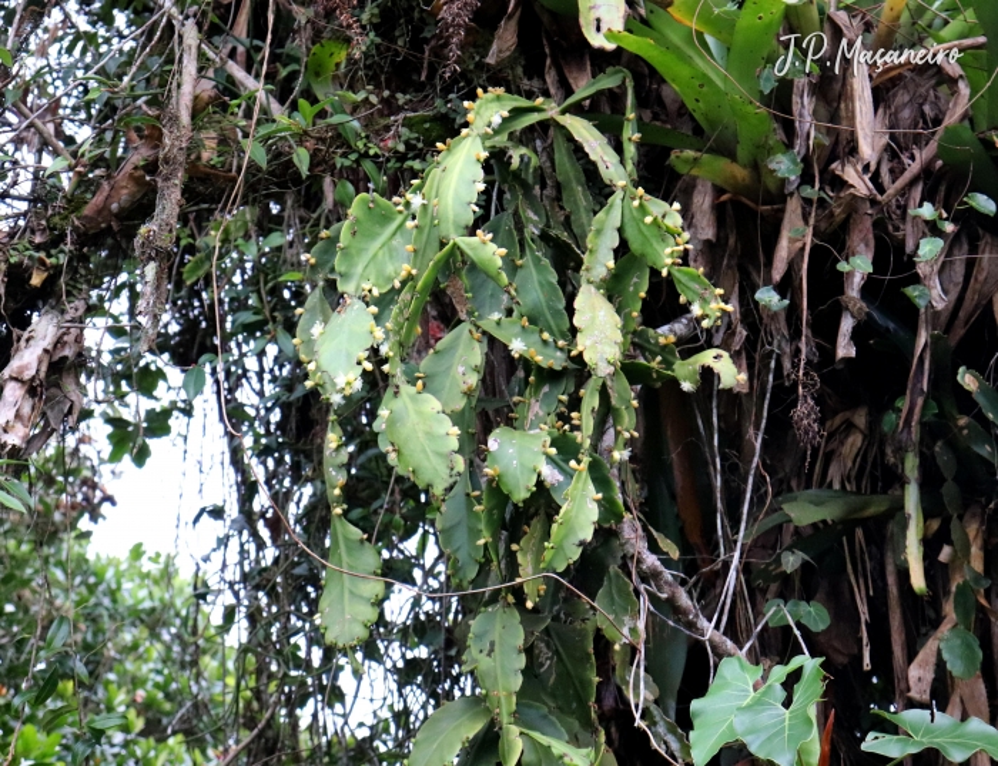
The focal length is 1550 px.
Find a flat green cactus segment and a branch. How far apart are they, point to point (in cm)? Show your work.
Flat green cactus segment: pixel (350, 589), depth: about 151.5 cm
Branch: pixel (670, 588), depth: about 162.9 cm
Gap in the image plane: about 32.7 cm
Depth gap = 162.9 - 151.5 = 11.4 cm
Straight-line distance = sqrt(gap in the image plane^2 + depth gap^2) = sqrt(32.7^2 + 11.4^2) = 34.6 cm
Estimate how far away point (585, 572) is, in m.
1.61
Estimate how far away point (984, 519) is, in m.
1.76
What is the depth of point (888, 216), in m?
1.75
